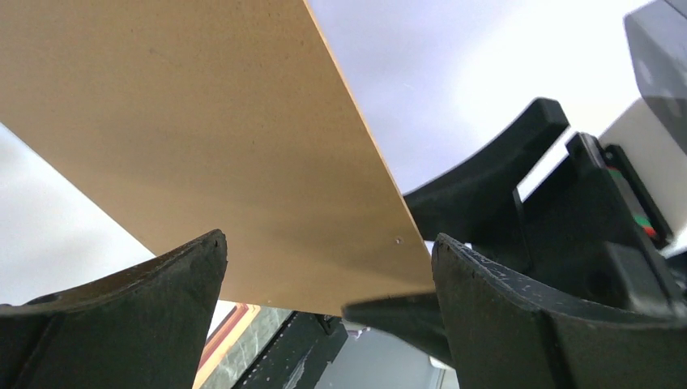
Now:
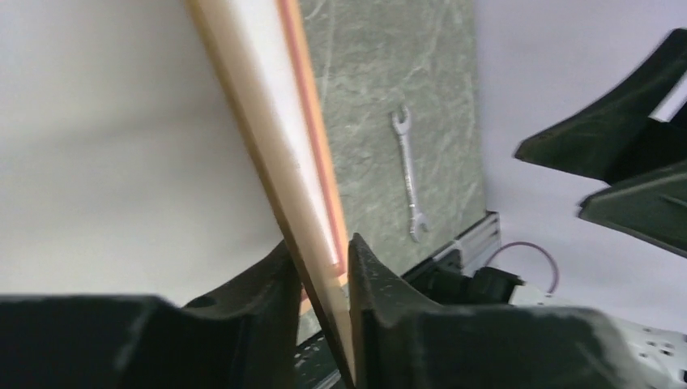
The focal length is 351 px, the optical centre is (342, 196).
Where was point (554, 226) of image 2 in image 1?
hidden
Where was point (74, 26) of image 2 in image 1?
out of view
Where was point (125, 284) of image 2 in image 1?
out of view
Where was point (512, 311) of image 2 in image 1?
on the gripper
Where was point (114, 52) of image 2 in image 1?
out of view
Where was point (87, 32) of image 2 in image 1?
out of view
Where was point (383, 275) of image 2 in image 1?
on the gripper
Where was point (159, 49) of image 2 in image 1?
out of view
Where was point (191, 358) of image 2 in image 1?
on the gripper
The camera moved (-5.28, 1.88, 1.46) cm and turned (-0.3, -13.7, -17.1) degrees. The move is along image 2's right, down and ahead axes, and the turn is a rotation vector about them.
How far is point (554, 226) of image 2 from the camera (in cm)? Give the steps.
In image 1: hidden, so can't triangulate
Estimated depth ≈ 73.0 cm
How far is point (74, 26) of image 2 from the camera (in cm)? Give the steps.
In image 1: out of view, so can't triangulate
Estimated depth ≈ 26.0 cm
